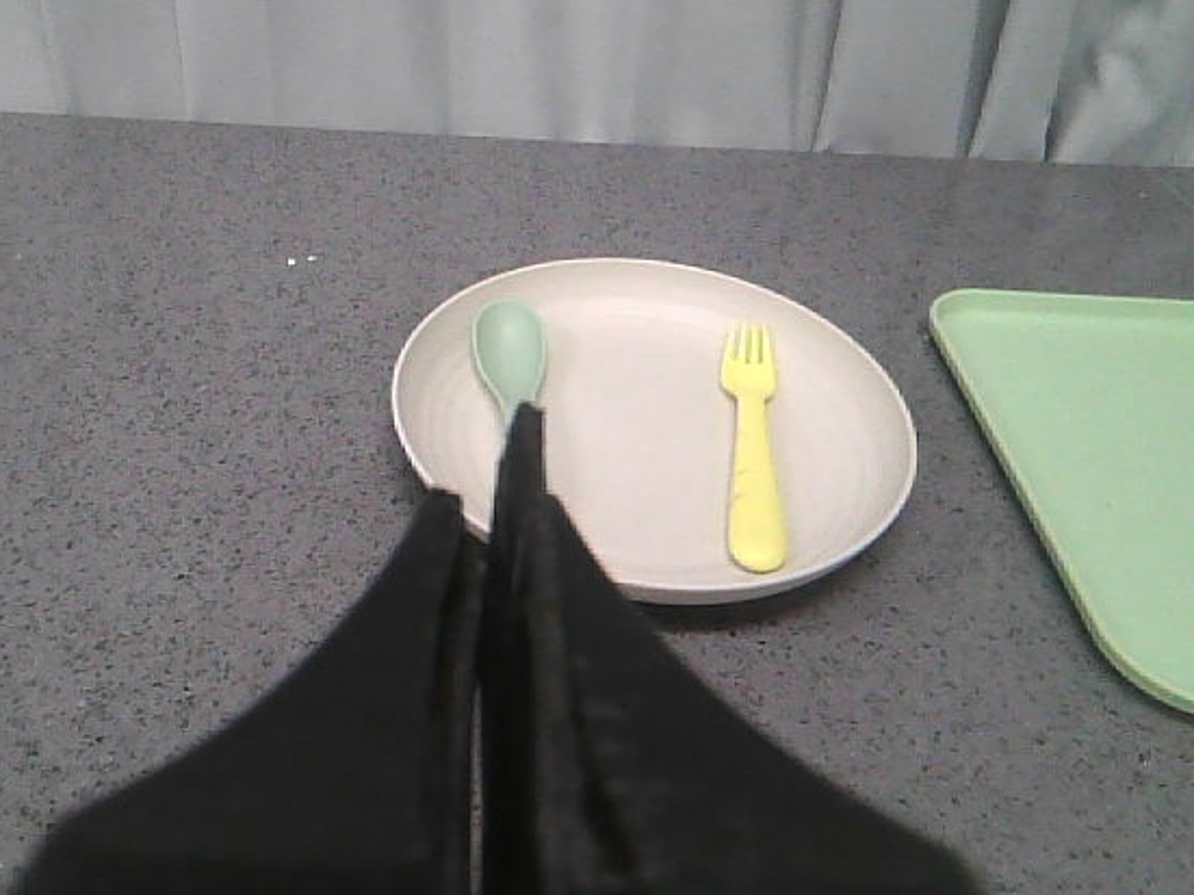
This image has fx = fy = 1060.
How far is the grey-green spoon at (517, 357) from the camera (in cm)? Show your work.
Real size ≈ 3.6 cm
Opposite edges: (477, 371), (547, 348)
Apparent size = √((547 - 477)² + (371 - 348)²) = 74 px
Depth = focal length · real size / apparent size = 1060 · 3.6 / 74 = 51.6 cm
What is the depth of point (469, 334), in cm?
51.5
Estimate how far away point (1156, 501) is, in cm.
46.5
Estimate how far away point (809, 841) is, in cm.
6.0
